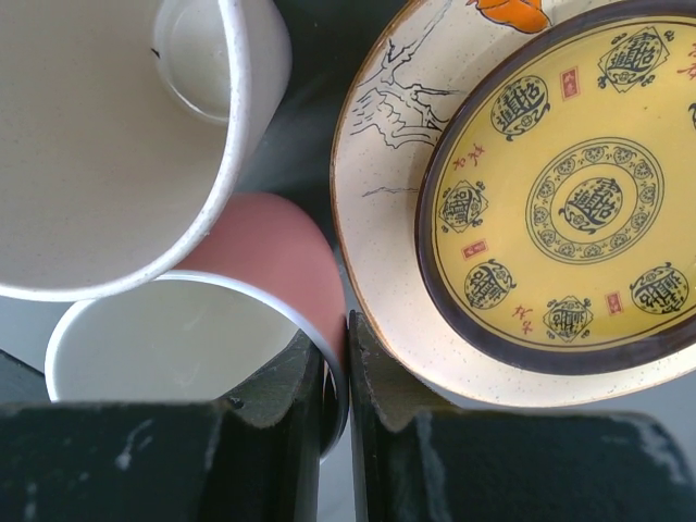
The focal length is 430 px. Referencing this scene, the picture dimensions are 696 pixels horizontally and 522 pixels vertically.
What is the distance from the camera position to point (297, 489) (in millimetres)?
68

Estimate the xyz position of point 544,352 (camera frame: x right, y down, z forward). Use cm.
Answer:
(9.2, 4.1, 19.9)

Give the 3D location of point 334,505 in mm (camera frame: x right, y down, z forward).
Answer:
(-10, 176, 310)

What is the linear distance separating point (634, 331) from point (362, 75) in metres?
0.166

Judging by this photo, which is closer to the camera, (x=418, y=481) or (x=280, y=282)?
(x=418, y=481)

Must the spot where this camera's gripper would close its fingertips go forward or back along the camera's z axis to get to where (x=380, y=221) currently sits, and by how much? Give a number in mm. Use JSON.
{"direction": "forward", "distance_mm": 29}

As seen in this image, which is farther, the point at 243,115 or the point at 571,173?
the point at 571,173

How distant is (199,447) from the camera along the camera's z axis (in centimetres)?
3.3

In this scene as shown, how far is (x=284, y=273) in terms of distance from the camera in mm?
115

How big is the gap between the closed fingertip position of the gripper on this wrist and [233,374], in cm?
5.5

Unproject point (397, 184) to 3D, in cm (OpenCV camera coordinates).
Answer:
(2.0, -3.3, 17.6)

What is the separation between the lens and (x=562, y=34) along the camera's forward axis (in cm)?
14.3

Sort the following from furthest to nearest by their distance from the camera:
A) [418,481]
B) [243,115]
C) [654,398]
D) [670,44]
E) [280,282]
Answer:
[654,398], [670,44], [280,282], [243,115], [418,481]

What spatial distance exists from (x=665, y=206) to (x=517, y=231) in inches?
2.36

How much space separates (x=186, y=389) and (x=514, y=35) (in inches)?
6.91

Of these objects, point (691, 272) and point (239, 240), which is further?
point (691, 272)

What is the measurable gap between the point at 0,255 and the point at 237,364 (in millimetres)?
103

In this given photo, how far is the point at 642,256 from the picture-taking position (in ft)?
0.605

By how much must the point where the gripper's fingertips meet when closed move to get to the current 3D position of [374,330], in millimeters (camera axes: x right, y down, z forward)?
(16, 9, 42)

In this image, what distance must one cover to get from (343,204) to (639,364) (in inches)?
6.05

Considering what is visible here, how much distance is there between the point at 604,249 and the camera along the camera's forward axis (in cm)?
18.4

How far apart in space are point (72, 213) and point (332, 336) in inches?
2.83

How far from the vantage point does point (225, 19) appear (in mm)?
61

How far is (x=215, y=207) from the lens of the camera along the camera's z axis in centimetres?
7.4

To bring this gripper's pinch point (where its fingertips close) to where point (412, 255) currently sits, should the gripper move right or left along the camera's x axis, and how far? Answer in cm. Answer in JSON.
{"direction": "right", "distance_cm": 3.2}

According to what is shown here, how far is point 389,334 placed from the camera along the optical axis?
0.194 metres

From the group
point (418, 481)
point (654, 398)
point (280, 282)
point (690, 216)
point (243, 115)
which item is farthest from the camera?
point (654, 398)
